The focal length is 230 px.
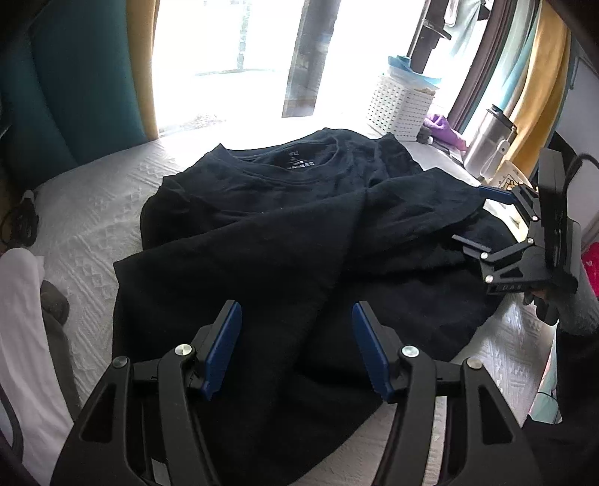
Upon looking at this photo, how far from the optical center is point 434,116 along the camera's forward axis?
1.240ft

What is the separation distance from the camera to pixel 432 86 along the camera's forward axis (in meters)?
0.274

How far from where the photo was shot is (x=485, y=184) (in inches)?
14.37

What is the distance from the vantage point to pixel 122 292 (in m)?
0.114

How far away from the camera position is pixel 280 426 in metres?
0.102

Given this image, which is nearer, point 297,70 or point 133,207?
point 133,207

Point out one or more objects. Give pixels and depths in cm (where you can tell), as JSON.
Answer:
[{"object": "white quilted bed cover", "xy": [86, 217]}, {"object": "steel tumbler", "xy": [486, 138]}, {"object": "purple cloth", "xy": [443, 127], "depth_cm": 36.5}, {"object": "black T-shirt", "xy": [280, 224], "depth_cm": 15.3}, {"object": "white perforated basket", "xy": [400, 108], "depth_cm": 31.5}, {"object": "white cloth", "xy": [22, 299]}]

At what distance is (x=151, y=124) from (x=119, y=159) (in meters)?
0.068

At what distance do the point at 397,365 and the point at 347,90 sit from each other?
1.846 ft

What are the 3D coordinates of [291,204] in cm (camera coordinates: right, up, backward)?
(-0.6, 4.1, -21.1)

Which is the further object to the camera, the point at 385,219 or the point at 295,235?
the point at 385,219

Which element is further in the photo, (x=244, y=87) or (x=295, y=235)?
(x=244, y=87)

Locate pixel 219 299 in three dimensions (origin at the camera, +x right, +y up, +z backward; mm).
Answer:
(-47, -31, -132)

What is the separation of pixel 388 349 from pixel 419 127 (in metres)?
0.462

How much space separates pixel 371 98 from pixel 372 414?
1.569 feet

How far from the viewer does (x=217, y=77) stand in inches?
11.83

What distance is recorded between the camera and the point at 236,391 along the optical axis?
0.105 m

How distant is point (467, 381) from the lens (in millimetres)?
50
